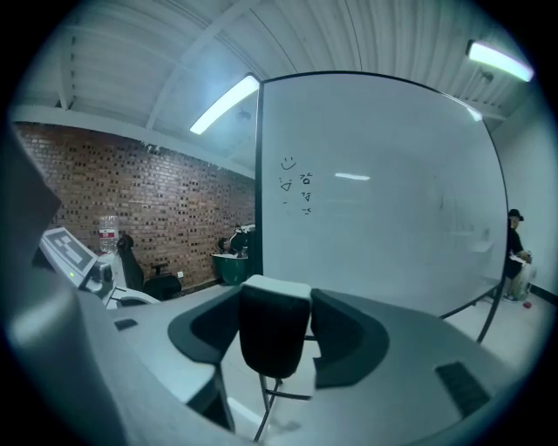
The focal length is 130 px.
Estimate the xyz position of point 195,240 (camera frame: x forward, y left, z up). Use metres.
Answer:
(2.132, 1.507, -0.349)

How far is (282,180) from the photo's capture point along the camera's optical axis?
335mm

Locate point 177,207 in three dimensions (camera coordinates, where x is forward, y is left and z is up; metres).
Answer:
(1.874, 1.701, 0.233)

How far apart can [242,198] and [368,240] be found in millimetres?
3220

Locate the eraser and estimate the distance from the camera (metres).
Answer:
(274,335), 0.080 metres

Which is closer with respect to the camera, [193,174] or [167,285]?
[167,285]

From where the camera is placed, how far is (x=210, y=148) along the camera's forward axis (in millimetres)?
2378

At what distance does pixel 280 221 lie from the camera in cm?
33.3

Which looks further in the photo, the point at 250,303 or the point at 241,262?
the point at 241,262

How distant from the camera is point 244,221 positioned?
3243mm

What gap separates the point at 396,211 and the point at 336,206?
16.0 centimetres

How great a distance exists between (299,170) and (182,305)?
90.72 inches

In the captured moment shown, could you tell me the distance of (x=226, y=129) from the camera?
2.006m

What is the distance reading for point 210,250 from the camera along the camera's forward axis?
2.386 metres

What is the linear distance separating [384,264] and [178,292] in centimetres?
201.8

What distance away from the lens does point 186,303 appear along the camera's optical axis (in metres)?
1.547

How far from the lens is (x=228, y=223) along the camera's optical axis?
2.818m

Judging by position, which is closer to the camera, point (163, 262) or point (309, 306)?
point (309, 306)
